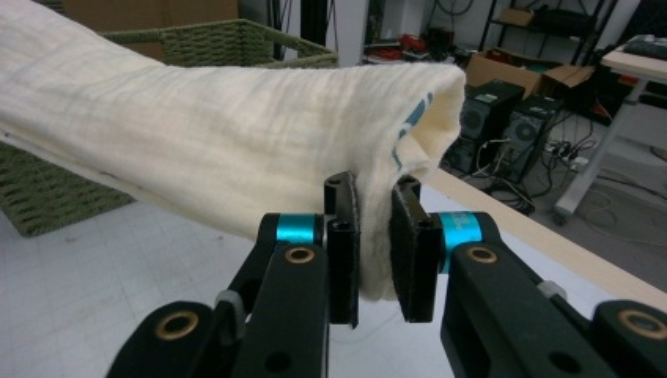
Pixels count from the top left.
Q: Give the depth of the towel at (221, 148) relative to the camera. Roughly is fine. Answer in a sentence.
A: I'd say 13 centimeters.
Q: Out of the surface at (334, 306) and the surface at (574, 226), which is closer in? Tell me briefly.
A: The surface at (334, 306).
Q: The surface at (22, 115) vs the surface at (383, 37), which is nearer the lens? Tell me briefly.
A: Going with the surface at (22, 115).
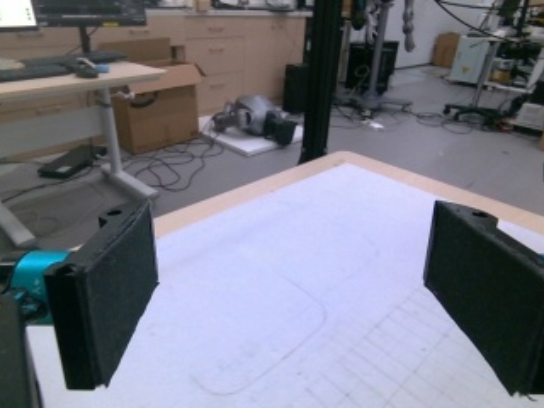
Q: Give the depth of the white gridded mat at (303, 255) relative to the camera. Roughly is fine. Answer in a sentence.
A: I'd say 44 centimeters.
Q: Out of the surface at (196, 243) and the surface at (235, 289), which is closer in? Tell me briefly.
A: The surface at (235, 289).
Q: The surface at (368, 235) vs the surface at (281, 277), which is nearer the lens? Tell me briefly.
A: Going with the surface at (281, 277).
